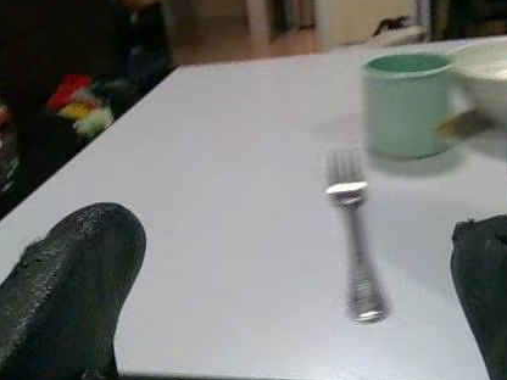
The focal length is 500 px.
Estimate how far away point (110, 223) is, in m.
0.090
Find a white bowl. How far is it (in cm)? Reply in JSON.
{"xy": [496, 56], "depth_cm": 51.2}
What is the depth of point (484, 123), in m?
0.480
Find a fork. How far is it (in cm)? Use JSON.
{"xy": [346, 185], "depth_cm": 40.0}
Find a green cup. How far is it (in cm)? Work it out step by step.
Pixel: (406, 84)
Edge pixels: (366, 105), (449, 105)
Size in the image = 449 − 366 = 83 px
Physical size ≈ 7.0 cm
Distance from the camera = focal length × physical size ÷ size in the image = 500 × 7.0 ÷ 83 = 42.2 cm
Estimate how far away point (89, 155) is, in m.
0.567
